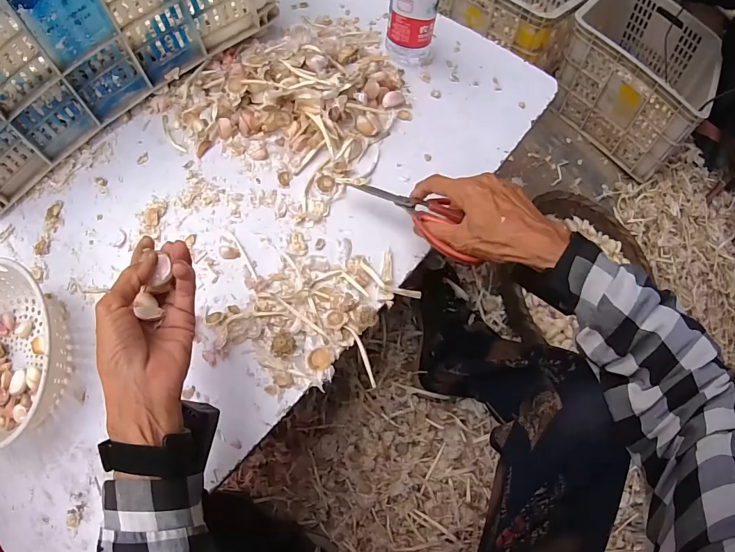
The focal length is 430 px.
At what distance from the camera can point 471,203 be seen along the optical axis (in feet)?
1.204

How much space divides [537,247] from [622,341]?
0.337ft

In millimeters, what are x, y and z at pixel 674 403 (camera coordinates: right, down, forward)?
(240, 89, 256)

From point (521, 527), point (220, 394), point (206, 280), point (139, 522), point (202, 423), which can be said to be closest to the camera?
point (139, 522)

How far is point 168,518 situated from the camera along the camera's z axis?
0.722 feet

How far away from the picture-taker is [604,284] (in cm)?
29.3

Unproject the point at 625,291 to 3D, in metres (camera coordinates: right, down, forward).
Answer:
(0.199, 0.008, 0.286)

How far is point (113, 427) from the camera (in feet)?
0.755

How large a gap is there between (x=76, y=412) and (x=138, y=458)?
208mm

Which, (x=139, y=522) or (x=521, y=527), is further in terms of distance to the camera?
(x=521, y=527)

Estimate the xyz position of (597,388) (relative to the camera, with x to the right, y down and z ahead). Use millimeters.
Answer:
(193, 87, 309)

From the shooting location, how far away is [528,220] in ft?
1.132

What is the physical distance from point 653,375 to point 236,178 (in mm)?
457

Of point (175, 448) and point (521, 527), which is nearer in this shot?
point (175, 448)

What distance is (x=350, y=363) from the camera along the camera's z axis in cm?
68.3

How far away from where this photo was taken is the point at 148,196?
1.479 feet

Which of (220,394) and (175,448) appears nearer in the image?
(175,448)

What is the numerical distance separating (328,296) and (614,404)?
0.285m

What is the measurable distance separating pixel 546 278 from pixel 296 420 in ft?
1.497

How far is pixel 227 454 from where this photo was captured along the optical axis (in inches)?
14.36

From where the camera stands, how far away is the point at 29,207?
433 mm

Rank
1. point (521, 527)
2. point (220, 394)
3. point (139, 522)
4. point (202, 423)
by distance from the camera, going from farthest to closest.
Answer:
point (220, 394) > point (521, 527) > point (202, 423) > point (139, 522)

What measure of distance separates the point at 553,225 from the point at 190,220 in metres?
0.370
